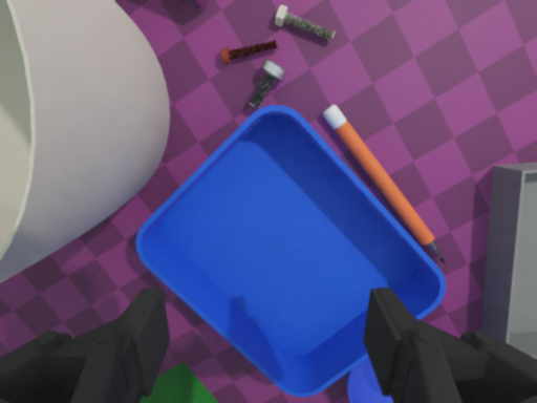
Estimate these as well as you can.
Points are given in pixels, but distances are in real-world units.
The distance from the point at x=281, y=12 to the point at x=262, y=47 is 0.021 metres.
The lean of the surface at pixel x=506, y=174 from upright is 0 degrees.
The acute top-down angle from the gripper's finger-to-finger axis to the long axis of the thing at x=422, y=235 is 50 degrees.
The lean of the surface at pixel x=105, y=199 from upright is 3 degrees.
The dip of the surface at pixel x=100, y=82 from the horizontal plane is 89 degrees.
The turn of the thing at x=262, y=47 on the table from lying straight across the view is 12 degrees.
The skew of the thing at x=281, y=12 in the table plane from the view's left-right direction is 20 degrees.
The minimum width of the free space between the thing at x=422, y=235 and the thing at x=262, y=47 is 0.046 metres.
